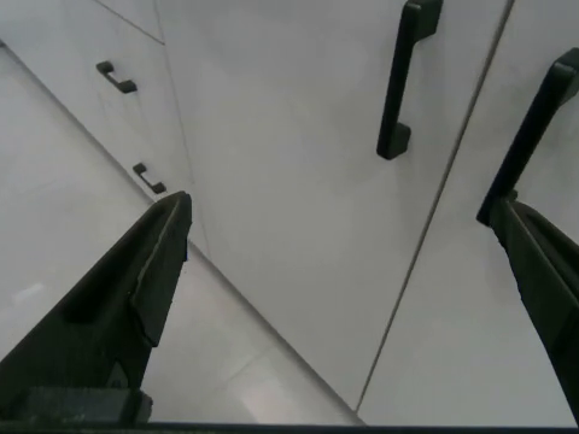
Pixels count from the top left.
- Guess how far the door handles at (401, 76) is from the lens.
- The door handles at (401, 76) sits about 8.9 in away.
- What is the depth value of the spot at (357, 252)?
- I'd say 14.5 in.
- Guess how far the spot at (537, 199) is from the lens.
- Approximately 8.5 in.
